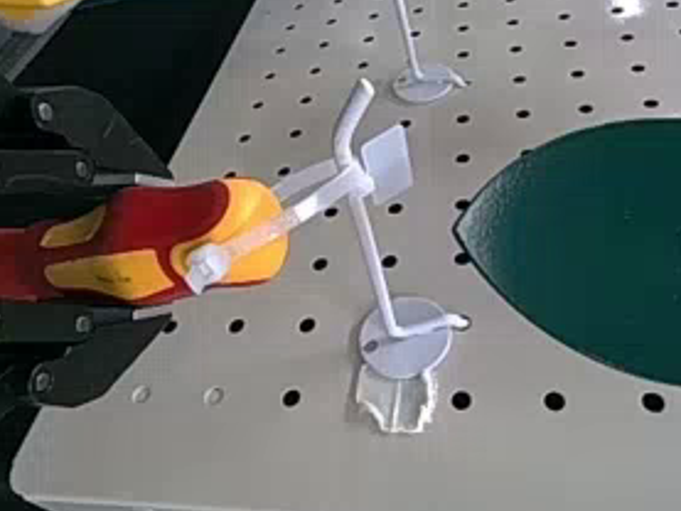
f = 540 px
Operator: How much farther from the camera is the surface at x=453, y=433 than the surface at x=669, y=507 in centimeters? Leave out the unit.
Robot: 2.8
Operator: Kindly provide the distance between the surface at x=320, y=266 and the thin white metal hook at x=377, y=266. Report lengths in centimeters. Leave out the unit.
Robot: 6.7
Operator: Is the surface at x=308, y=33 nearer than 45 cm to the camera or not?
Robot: yes
